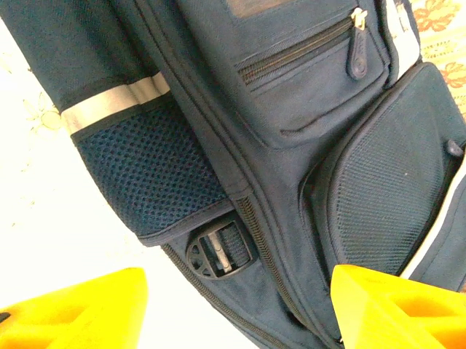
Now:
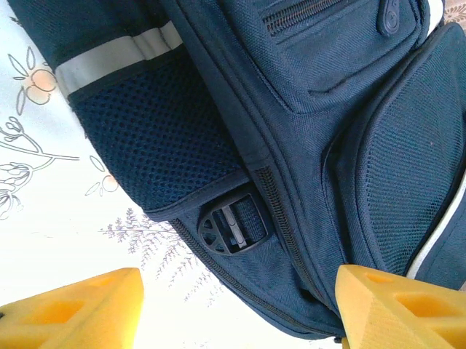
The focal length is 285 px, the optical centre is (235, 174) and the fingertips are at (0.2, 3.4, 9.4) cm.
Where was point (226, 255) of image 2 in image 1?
[213, 279]
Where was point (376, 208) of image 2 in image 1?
[350, 235]
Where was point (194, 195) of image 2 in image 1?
[182, 223]
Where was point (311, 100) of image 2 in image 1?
[283, 139]
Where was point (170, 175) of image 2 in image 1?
[160, 204]
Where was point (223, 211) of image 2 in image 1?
[209, 237]
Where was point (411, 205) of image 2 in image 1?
[388, 232]
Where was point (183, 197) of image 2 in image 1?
[171, 224]
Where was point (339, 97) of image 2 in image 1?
[312, 135]
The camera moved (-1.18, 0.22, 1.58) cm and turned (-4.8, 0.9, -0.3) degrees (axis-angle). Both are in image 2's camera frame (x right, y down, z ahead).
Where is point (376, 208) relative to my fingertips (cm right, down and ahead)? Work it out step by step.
In image 1: (350, 235)
Lens distortion: small
With the camera's turn undone = (350, 235) rotated by (4.8, -0.9, 0.3) degrees = (343, 211)
Shift in x = 343 − 376 = -33 px
Pixels from centre = 343 − 235 = 108 px
Depth = (focal length × move right − pixels from centre × move ahead) / shift = (285 × (-1.18) − 108 × 1.58) / (-33) = (-336.3 − 170.64) / (-33) = -506.94 / (-33) = 15.4 cm
Right of the camera = (x − centre x) × depth / focal length = (376 − 235) × 15.4 / 285 = 7.6 cm
Down from the camera = (y − centre y) × depth / focal length = (208 − 174) × 15.4 / 285 = 1.8 cm
From the fingertips = (right, down, depth) − fingertips = (7.6, 1.8, 15.4) − (0.2, 3.4, 9.4) = (7.4, -1.6, 6.0) cm
Between the fingers? no
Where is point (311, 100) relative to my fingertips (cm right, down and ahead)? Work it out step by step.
In image 1: (283, 139)
Lens distortion: small
With the camera's turn undone = (283, 139) rotated by (4.8, -0.9, 0.3) degrees = (279, 115)
Shift in x = 279 − 311 = -32 px
Pixels from centre = 279 − 235 = 44 px
Depth = (focal length × move right − pixels from centre × move ahead) / shift = (285 × (-1.18) − 44 × 1.58) / (-32) = (-336.3 − 69.52) / (-32) = -405.82 / (-32) = 12.7 cm
Right of the camera = (x − centre x) × depth / focal length = (311 − 235) × 12.7 / 285 = 3.4 cm
Down from the camera = (y − centre y) × depth / focal length = (100 − 174) × 12.7 / 285 = -3.3 cm
From the fingertips = (right, down, depth) − fingertips = (3.4, -3.3, 12.7) − (0.2, 3.4, 9.4) = (3.2, -6.7, 3.3) cm
Between the fingers? no
